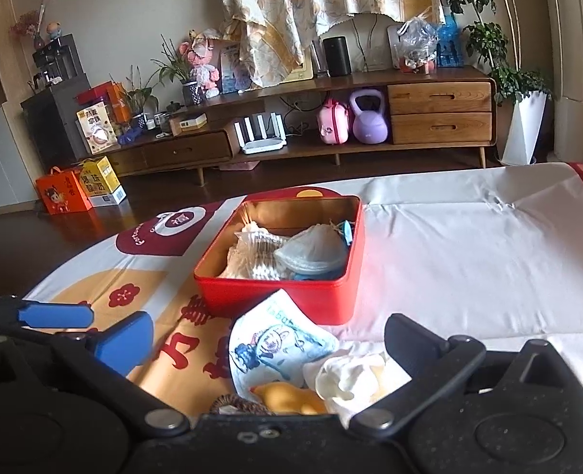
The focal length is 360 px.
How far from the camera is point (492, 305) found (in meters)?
0.343

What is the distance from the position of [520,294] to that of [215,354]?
34.9cm

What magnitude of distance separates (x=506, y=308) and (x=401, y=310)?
0.120 m

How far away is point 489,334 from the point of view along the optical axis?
313 millimetres

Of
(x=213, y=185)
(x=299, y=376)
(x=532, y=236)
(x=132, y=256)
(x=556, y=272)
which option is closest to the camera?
(x=299, y=376)

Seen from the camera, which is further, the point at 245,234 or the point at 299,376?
the point at 245,234

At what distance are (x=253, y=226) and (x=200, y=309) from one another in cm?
14.9

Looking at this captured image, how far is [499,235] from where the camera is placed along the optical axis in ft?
1.421

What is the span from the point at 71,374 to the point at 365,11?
179.9cm

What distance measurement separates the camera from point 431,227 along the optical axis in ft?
1.584

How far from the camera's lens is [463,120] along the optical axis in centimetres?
142.5

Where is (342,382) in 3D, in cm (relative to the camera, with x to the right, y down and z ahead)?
(3.8, 10.5, 24.3)

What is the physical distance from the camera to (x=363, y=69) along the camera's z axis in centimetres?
173.4

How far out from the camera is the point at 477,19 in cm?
132.3

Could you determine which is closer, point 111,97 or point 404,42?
point 404,42

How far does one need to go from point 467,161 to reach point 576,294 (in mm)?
1478

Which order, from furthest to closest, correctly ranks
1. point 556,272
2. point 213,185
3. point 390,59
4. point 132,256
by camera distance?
1. point 213,185
2. point 390,59
3. point 132,256
4. point 556,272

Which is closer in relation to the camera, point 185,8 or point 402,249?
point 402,249

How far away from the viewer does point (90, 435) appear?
0.149 feet

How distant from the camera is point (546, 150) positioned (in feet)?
4.931

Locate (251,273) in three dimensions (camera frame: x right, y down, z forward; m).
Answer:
(-0.046, 0.042, 0.409)

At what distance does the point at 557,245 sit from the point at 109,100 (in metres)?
2.471

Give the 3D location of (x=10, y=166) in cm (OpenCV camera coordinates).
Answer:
(-237.2, -59.3, 230.4)
